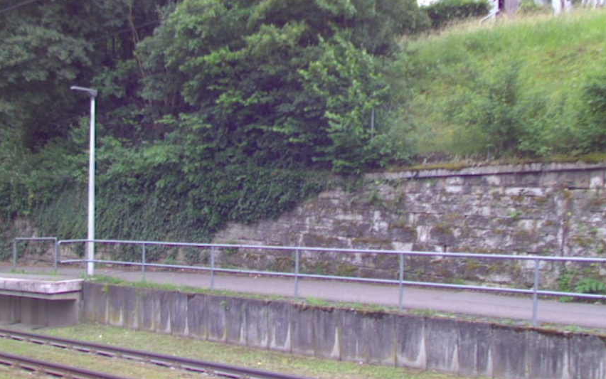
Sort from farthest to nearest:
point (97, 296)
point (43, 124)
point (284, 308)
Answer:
point (43, 124)
point (97, 296)
point (284, 308)

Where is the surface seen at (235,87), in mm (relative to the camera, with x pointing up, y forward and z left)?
(2240, 16129, 1554)

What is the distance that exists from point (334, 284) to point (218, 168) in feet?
14.8

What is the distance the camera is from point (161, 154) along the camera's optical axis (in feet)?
56.1

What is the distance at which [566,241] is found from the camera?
39.1ft

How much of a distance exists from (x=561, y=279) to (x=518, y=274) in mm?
723

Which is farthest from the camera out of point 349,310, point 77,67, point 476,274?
point 77,67

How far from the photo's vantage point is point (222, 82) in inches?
629

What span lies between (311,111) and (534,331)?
24.5ft

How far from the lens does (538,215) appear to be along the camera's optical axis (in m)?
12.3

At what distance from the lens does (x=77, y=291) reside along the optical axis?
49.8 feet

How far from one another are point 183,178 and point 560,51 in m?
9.12

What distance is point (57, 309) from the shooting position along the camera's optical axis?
51.5ft

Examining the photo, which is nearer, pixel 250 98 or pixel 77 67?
pixel 250 98

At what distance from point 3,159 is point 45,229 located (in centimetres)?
464

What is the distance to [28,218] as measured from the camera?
21843 millimetres

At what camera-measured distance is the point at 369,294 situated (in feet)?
40.7

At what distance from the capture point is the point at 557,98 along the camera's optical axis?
12487mm

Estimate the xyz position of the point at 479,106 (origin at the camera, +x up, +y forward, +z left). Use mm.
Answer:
(1426, 12807, -3104)

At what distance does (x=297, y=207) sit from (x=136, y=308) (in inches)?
160

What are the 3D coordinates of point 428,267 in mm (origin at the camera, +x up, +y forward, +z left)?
(-1407, 13391, -2324)

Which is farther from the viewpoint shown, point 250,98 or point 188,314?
point 250,98

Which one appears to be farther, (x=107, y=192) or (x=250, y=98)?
(x=107, y=192)
